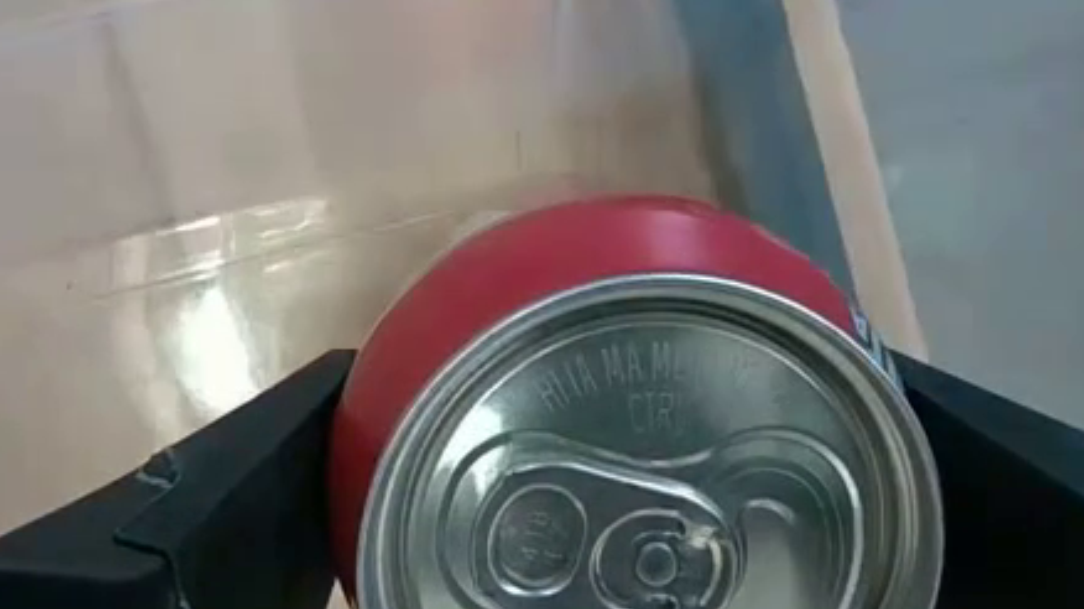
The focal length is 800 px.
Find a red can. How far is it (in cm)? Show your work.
Position in the image: (627, 431)
Edge pixels: (332, 453), (926, 448)
Apparent size = √((926 − 332)² + (453 − 448)²) = 594 px
True size ≈ 6.0 cm
Distance from the camera = focal length × true size / apparent size = 800 × 6.0 / 594 = 8.1 cm
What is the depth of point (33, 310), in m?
0.199
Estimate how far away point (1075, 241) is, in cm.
22.5
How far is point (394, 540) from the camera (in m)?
0.076
